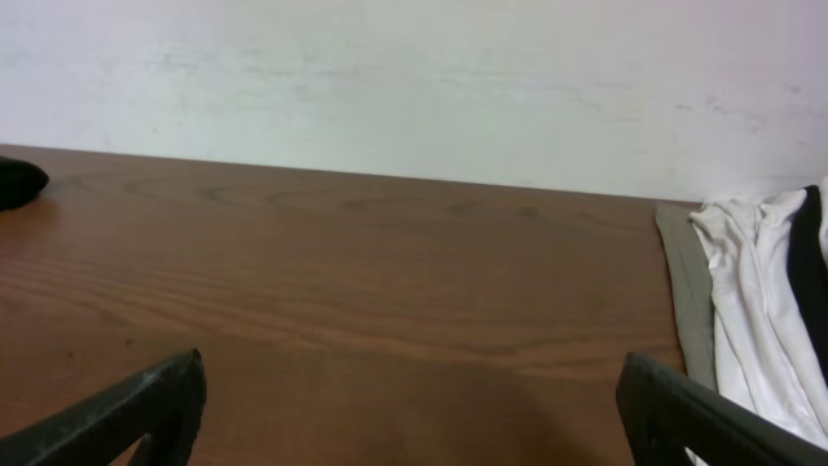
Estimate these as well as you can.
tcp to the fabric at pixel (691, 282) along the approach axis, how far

roughly 28.1 cm

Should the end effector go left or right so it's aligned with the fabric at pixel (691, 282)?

right

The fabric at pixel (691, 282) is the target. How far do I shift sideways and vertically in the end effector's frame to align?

27.4 cm right; 14.5 cm down

